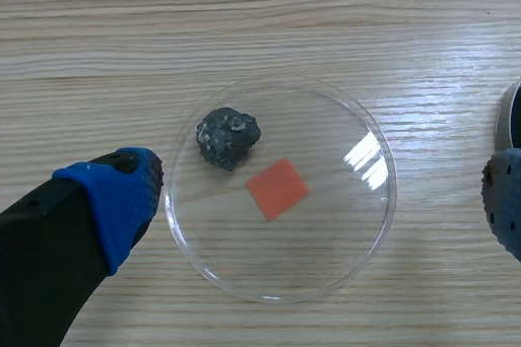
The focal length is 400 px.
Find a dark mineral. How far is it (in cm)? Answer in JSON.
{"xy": [228, 132], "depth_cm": 15.3}
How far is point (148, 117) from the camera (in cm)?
17.9
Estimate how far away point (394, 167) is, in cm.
16.9
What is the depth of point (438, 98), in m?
0.177
